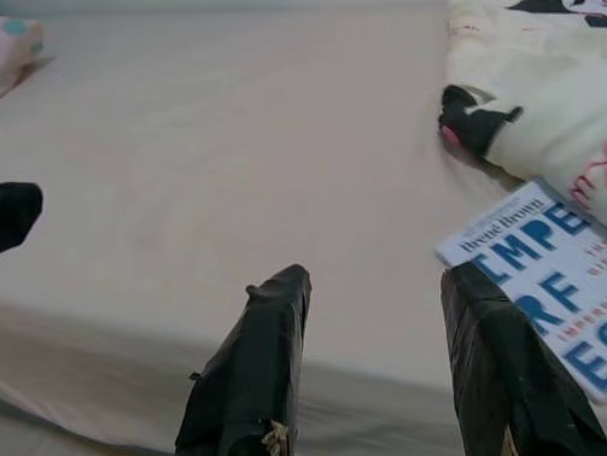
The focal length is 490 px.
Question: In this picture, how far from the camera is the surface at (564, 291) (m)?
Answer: Approximately 0.423 m.

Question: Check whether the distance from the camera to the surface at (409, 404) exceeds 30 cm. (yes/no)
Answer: Yes.

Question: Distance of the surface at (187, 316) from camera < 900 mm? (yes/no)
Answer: Yes.

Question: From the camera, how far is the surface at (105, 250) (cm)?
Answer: 60.4 cm from the camera.

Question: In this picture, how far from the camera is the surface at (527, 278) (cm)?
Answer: I'd estimate 44.1 cm.

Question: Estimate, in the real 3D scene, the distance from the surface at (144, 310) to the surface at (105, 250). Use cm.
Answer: Roughly 12.0 cm.

